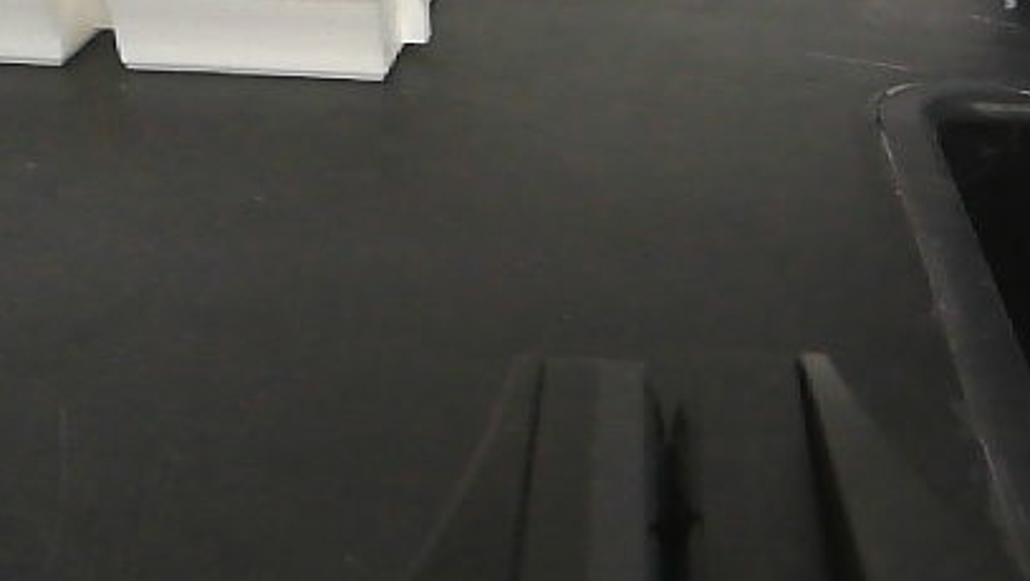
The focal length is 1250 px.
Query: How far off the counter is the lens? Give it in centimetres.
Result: 24.9
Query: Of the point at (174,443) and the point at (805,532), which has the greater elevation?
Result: point at (805,532)
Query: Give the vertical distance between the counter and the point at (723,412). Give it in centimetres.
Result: 18.2
